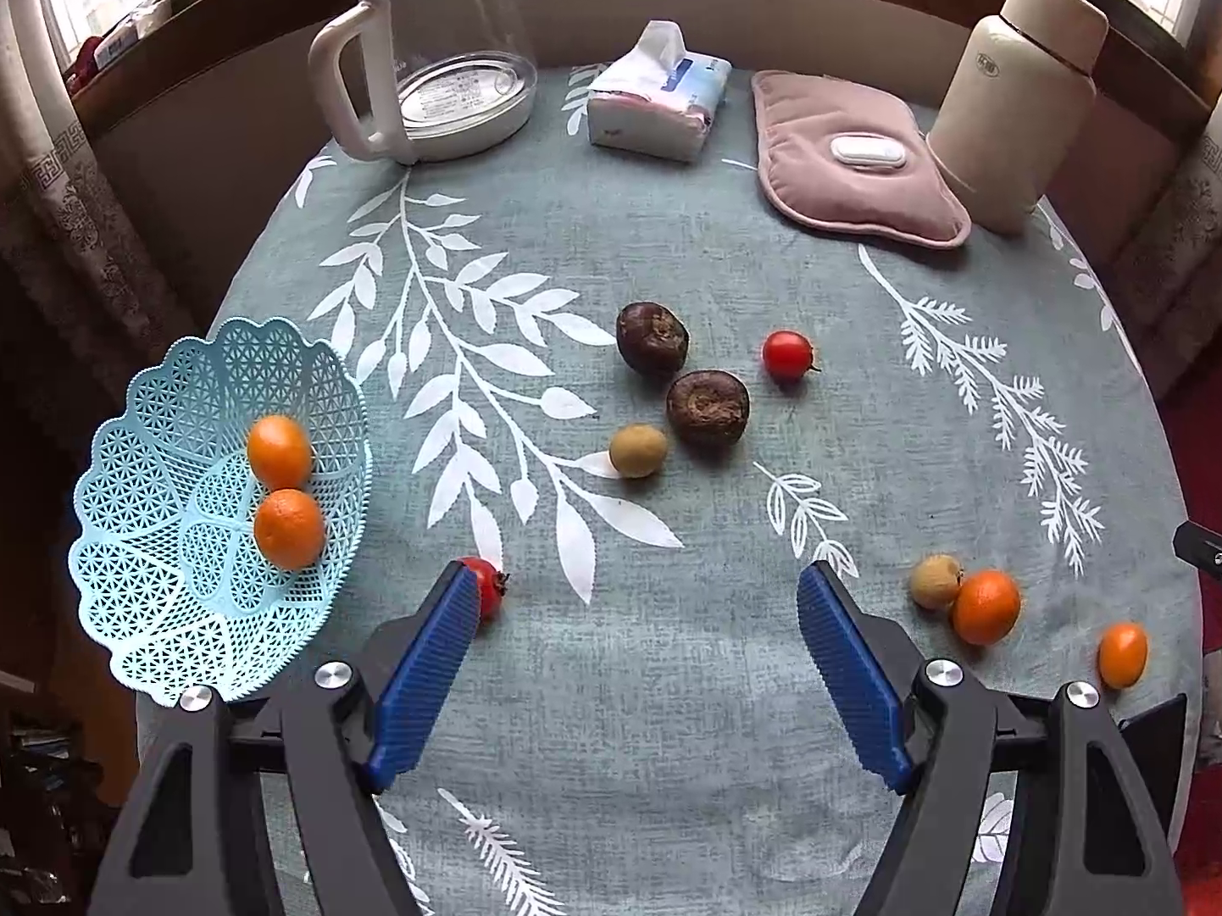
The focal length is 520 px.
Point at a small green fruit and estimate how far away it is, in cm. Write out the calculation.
Position in the image: (638, 450)
Edge pixels: (608, 452), (668, 452)
Apparent span = 668 - 608 = 60 px
True span: about 2.8 cm
Distance from the camera = focal length * true span / apparent span = 520 * 2.8 / 60 = 24.3 cm
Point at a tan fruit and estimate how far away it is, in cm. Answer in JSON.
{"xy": [937, 580], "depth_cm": 21.6}
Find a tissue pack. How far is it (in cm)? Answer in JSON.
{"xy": [662, 102], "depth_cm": 33.7}
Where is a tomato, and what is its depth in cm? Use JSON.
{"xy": [492, 585], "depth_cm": 21.9}
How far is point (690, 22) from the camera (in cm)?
44.4
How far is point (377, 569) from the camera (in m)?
0.234
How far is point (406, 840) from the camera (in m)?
0.175
